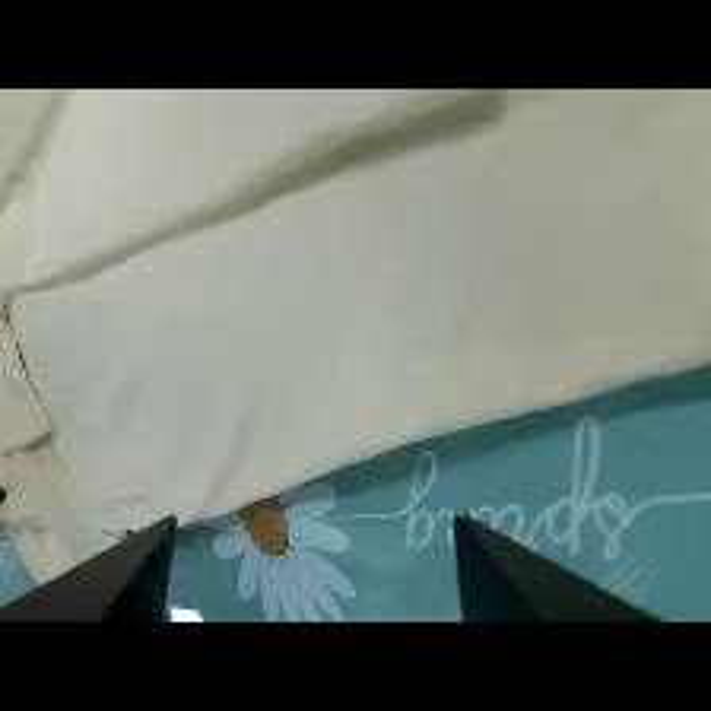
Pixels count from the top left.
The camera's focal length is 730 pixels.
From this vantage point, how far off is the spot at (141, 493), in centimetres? Approximately 46.1 cm.
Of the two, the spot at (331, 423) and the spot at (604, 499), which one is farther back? The spot at (331, 423).
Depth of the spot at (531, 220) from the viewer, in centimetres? Approximately 21.2 cm.
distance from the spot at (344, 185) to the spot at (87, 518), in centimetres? Approximately 36.4 cm.
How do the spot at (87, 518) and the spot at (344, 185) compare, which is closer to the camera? The spot at (344, 185).
